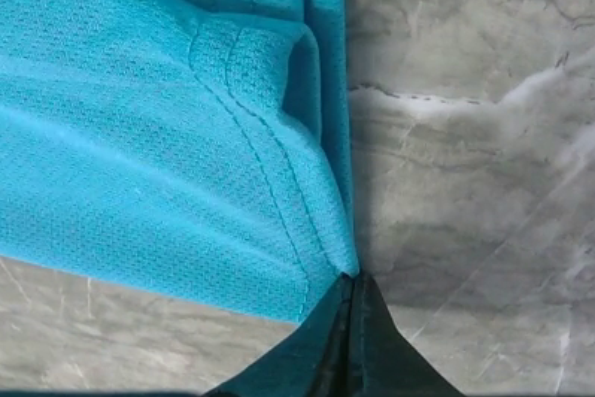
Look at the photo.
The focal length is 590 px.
Taken left-right from the claw, the teal cloth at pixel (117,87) is located 4.6 cm left.
The gripper's remaining advance to be level with the teal cloth is 1.3 cm.
